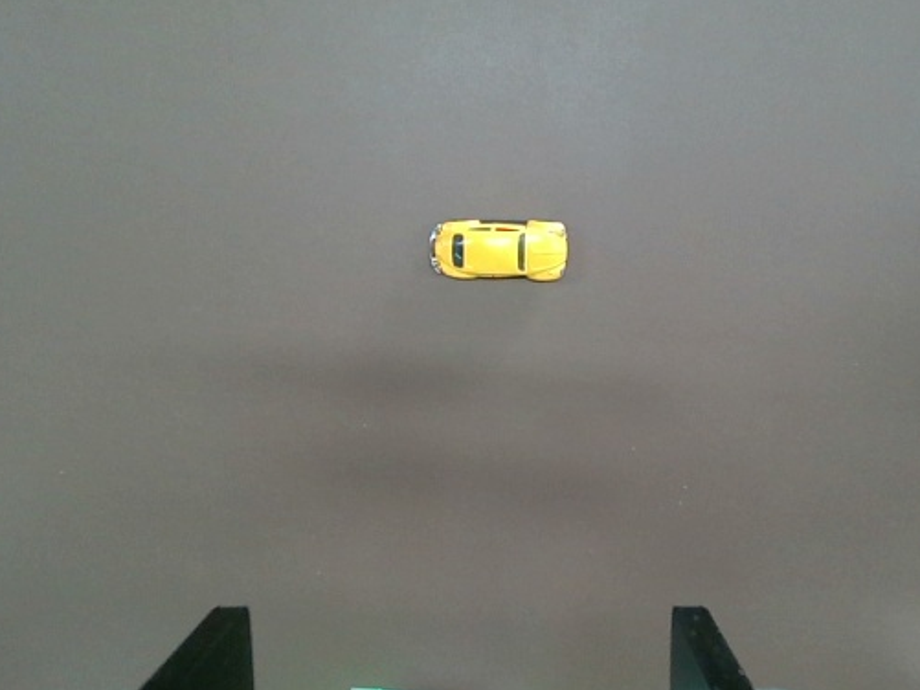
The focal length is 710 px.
measured fingertip distance to the yellow beetle car at (469, 248) (mm): 415
